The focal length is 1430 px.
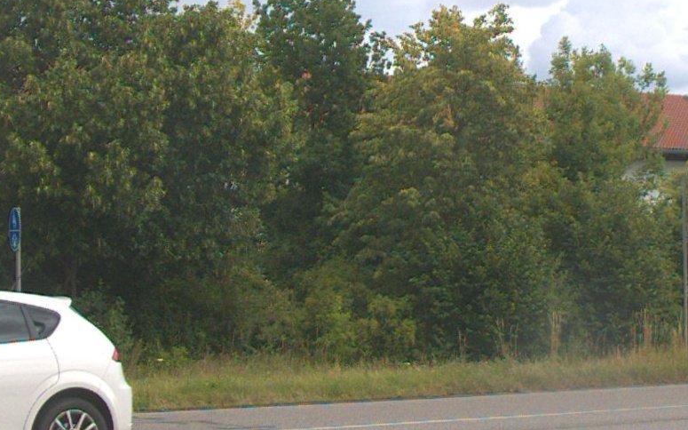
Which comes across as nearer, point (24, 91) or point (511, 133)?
point (24, 91)

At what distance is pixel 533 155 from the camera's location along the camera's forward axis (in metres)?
35.5

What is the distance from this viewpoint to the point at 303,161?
35309 millimetres

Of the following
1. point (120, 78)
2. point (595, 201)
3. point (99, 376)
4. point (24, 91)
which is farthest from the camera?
point (595, 201)

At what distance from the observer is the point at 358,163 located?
37.3 meters

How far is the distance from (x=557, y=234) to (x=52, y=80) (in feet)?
39.4

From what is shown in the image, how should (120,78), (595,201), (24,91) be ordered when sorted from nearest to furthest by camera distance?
(120,78)
(24,91)
(595,201)

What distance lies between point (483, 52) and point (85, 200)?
32.5 feet

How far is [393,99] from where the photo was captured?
3141 cm

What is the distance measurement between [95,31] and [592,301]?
11874 mm

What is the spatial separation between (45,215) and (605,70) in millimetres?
18243

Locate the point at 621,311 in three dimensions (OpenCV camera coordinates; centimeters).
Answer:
(608, 201, 3110)

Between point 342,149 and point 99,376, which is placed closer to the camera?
point 99,376

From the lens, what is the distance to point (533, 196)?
34092 mm

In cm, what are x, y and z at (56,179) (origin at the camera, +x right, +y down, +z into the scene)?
(-511, -59, 2582)

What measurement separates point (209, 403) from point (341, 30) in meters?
18.6

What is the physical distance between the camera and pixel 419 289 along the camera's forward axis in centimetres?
3132

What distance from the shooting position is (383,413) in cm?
1733

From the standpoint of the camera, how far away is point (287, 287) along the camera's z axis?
3572cm

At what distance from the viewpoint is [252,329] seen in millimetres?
31284

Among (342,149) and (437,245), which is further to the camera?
(342,149)

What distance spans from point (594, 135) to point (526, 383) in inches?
616

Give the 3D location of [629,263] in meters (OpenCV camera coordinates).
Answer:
(6.20, 1.00, 30.78)
